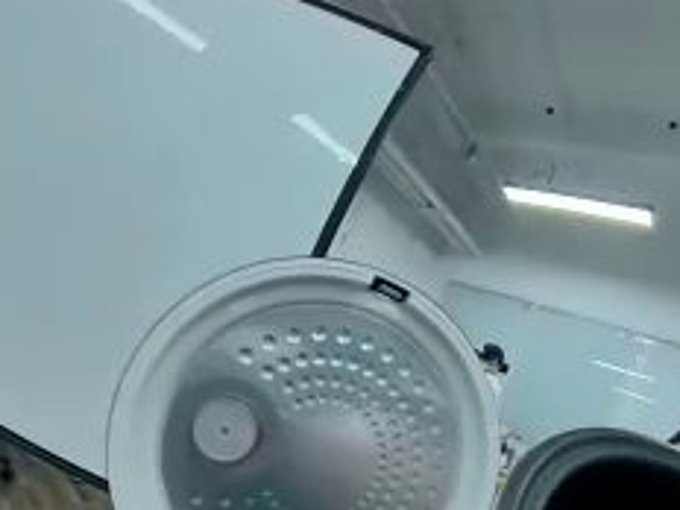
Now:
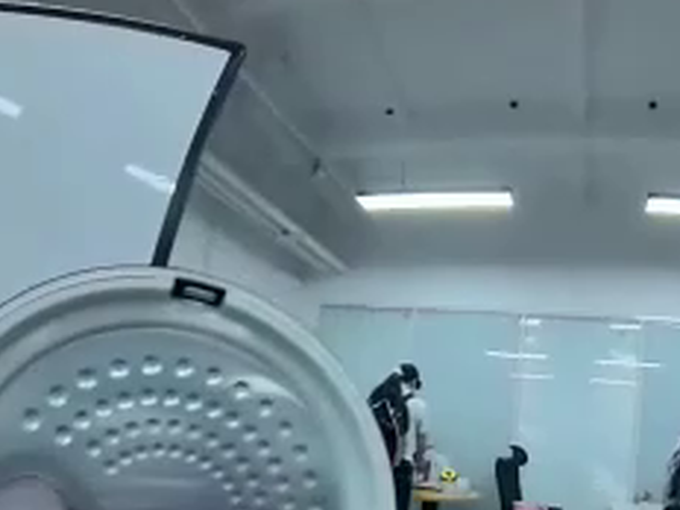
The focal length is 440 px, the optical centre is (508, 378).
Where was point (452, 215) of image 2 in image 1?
[591, 222]
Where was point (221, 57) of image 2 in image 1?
[411, 54]
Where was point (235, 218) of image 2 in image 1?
[388, 185]
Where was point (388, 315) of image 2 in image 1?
[509, 303]
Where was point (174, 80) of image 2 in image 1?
[364, 67]
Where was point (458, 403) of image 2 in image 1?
[554, 401]
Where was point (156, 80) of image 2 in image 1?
[347, 63]
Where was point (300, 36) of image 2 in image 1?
[476, 26]
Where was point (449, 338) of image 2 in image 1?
[562, 338]
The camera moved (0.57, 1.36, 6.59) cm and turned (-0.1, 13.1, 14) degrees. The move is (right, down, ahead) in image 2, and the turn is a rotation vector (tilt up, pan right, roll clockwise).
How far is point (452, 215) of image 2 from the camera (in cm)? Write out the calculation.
Same point in image 1: (591, 222)
Lens distortion: small
Without the rotation = (591, 222) rotated by (0.1, -13.1, -14) degrees = (451, 219)
Parallax in y = 219 - 215 = 4 px, too small to triangulate
Estimated depth ~ 438.6 cm
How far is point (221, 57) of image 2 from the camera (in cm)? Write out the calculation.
Same point in image 1: (411, 54)
Lens distortion: too large to triangulate
Estimated depth ~ 52.2 cm
